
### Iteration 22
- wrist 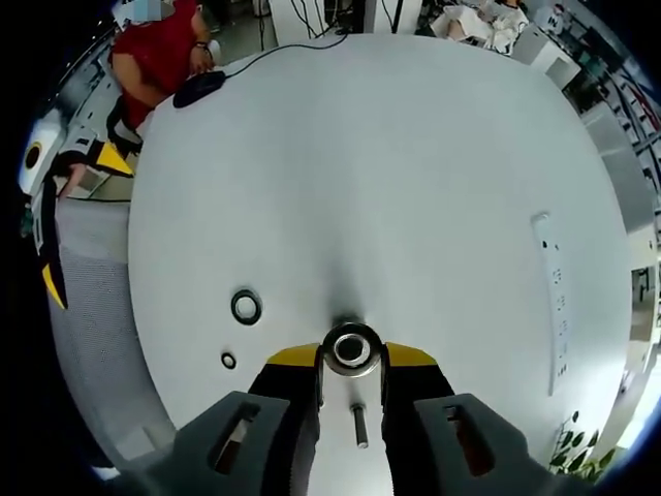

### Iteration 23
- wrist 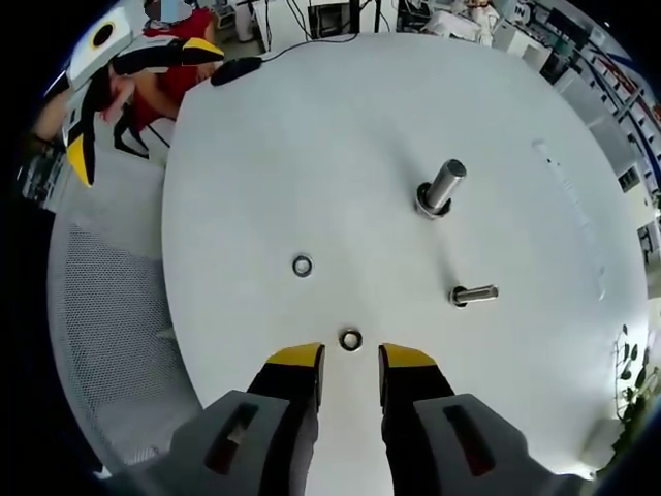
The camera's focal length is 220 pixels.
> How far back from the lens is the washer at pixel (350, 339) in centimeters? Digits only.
17.5
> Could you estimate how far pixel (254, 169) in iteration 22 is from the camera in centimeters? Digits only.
22.4
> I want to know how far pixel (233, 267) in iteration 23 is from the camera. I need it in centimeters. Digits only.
19.7
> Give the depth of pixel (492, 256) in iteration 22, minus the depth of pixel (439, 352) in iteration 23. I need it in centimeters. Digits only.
3.7
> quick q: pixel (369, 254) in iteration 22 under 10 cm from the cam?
no
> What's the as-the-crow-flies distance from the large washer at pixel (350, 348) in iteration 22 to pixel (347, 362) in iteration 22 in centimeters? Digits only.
0.9
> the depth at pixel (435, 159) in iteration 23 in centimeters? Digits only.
21.8
